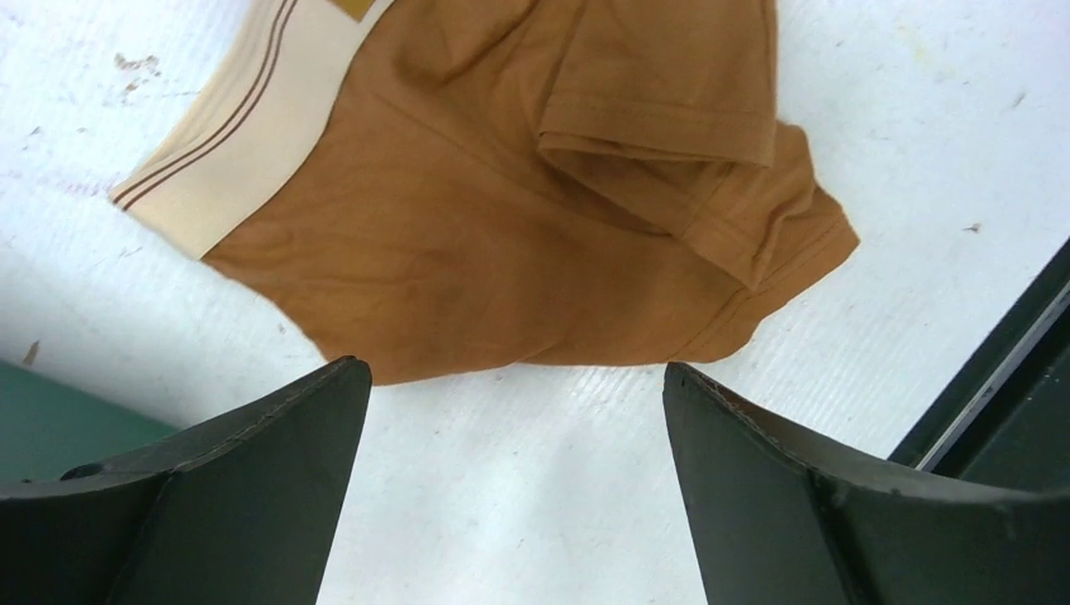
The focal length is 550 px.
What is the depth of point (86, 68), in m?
0.198
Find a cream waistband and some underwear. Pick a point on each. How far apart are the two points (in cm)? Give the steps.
Cream waistband: pixel (239, 144), depth ≈ 20.6 cm
Underwear: pixel (500, 182), depth ≈ 21.0 cm
Gap across the image ≈ 10.0 cm
Depth gap = 21.0 − 20.6 = 0.4 cm
Total distance = √(gap across the image² + depth gap²) = √(10.0² + 0.4²) = 10.0 cm
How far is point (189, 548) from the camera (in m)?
0.073
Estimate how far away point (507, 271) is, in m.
0.218
